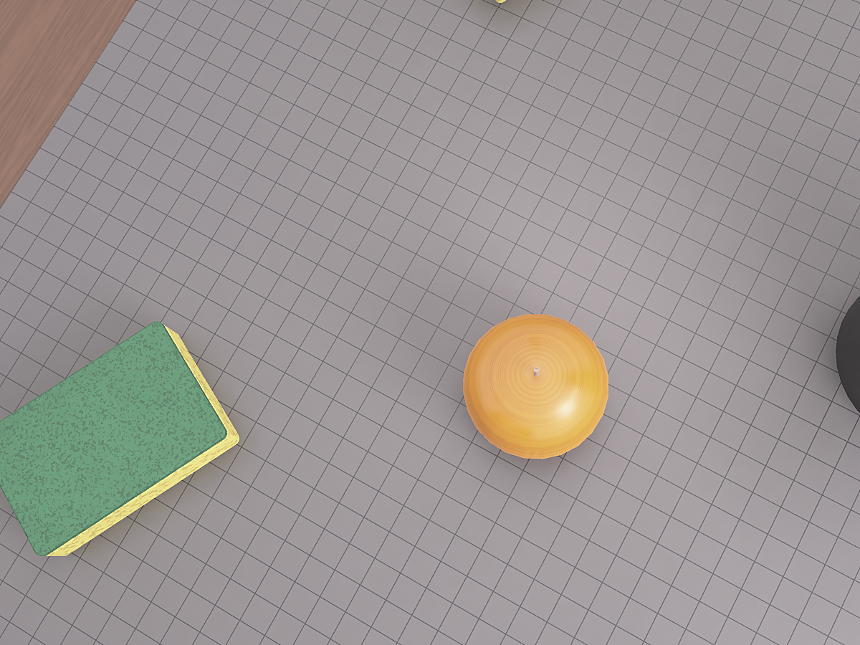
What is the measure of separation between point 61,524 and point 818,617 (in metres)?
0.359

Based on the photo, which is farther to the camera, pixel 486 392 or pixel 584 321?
pixel 584 321

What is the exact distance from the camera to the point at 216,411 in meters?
0.496

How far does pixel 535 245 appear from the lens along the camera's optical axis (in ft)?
1.718

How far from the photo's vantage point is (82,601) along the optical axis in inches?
19.77

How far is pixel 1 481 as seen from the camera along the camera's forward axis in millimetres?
490

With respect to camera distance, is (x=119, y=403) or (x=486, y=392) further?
(x=119, y=403)

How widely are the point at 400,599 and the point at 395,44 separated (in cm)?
29.6

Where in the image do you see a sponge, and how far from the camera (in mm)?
[109,440], 490 mm

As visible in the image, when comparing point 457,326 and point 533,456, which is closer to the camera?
point 533,456

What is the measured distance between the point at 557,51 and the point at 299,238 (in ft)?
0.565

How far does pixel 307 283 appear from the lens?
53.0 cm

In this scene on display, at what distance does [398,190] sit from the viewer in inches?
21.14

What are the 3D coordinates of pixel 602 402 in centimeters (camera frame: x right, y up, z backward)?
(7.8, -3.6, -45.8)

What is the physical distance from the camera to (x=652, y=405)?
1.640 ft

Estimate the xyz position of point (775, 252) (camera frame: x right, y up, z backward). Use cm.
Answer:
(17.5, 3.5, -51.2)

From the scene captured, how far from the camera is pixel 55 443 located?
19.37 inches

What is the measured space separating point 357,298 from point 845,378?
245mm
